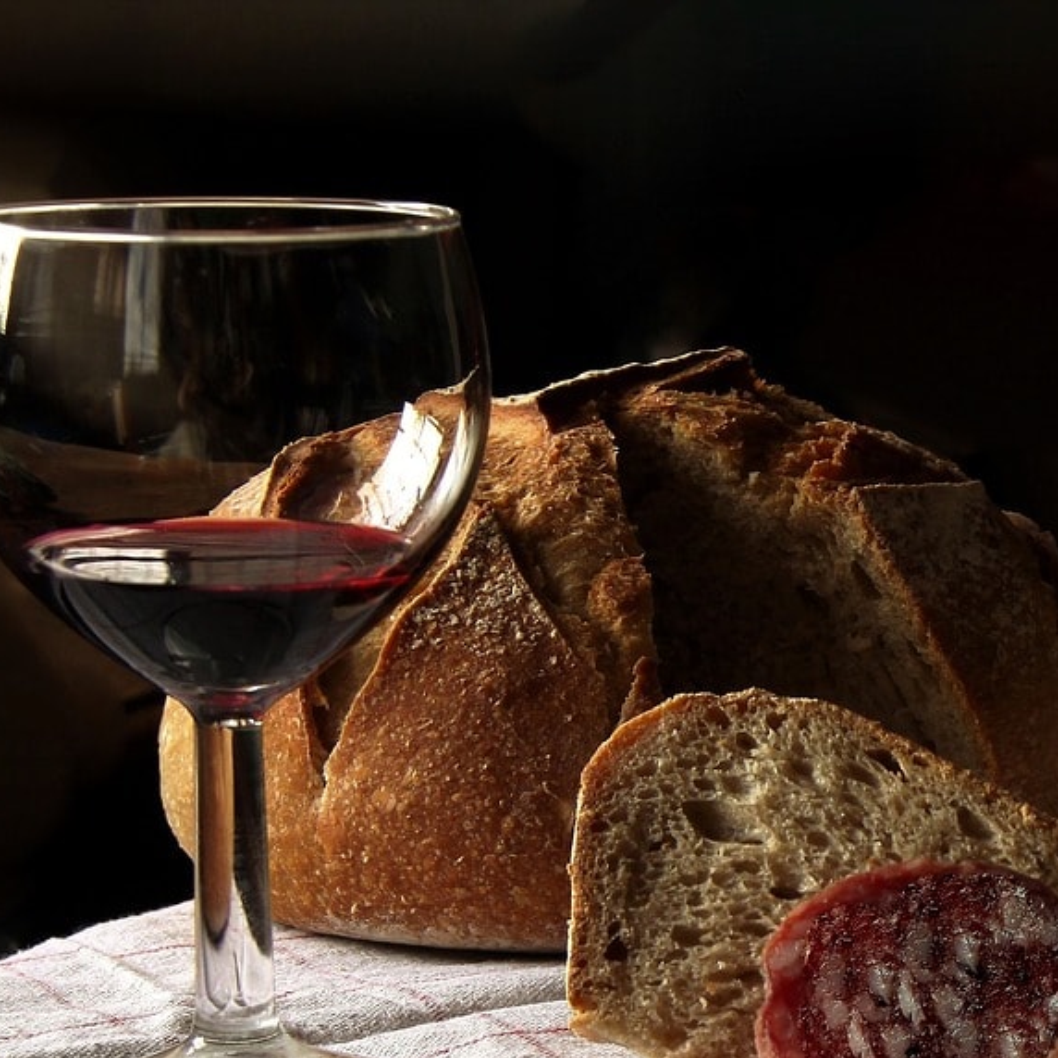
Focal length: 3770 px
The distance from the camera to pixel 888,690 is 69.1 centimetres.
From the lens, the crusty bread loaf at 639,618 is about 65.8 centimetres away.
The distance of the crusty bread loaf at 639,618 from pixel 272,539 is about 14.2 centimetres.
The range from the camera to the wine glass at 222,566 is 52.1 centimetres.
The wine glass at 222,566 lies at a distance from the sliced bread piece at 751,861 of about 10.2 centimetres.
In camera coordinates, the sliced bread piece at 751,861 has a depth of 58.2 centimetres.
